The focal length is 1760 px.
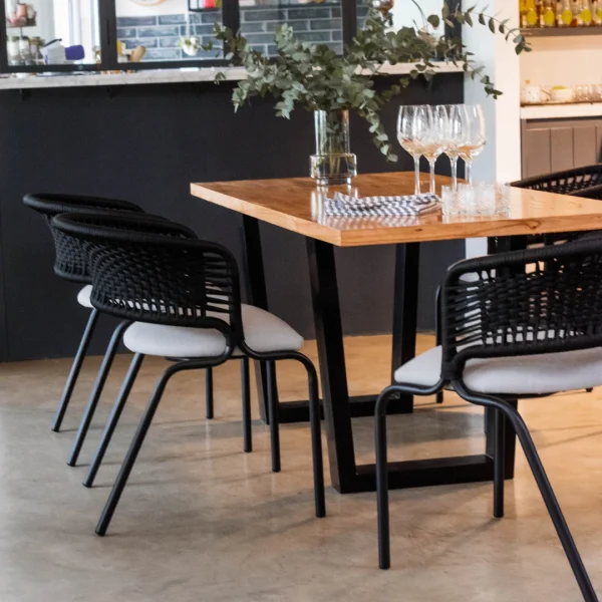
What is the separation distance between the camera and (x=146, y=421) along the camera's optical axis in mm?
4305

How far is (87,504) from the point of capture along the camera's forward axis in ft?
15.7

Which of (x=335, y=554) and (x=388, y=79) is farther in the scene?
(x=388, y=79)

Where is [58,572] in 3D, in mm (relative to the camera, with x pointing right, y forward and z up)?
(-561, 4063, -628)

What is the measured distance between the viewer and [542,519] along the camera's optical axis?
4422 mm

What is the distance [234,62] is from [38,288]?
133cm

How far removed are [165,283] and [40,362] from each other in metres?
3.53

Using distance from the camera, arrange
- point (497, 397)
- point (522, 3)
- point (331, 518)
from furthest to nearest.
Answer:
point (522, 3) → point (331, 518) → point (497, 397)

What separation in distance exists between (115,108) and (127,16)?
1.51 feet

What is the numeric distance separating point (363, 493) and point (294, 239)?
3.26 meters

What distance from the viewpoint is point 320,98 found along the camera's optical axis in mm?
5393

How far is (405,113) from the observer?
480 cm

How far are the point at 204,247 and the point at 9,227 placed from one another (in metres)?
3.58

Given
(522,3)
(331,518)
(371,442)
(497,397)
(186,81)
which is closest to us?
(497,397)

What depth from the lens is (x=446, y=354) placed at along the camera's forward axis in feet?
12.0

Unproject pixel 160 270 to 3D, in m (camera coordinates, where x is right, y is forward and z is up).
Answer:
(-0.34, 4.19, 0.07)

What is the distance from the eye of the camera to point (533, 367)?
370 cm

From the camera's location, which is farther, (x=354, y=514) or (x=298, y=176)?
(x=298, y=176)

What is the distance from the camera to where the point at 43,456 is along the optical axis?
18.1 feet

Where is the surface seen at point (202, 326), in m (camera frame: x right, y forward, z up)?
(-0.24, 4.24, -0.06)

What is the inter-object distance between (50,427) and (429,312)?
2.67 meters

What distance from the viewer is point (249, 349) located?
4389mm

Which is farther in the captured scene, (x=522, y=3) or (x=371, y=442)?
(x=522, y=3)
